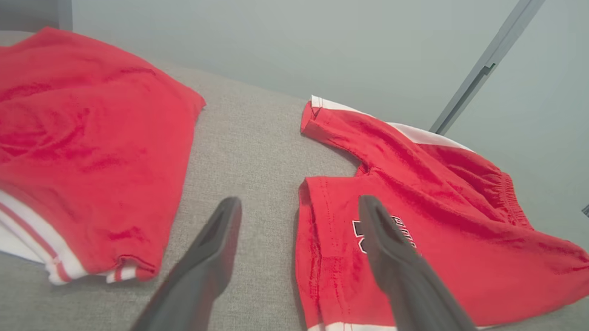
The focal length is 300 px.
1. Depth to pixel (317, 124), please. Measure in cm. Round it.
35 cm
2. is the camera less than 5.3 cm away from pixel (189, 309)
no
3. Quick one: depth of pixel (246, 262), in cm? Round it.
20 cm
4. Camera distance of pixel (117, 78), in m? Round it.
0.27 m
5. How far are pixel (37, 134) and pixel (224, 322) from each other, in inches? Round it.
7 in
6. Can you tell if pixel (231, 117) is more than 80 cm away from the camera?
no
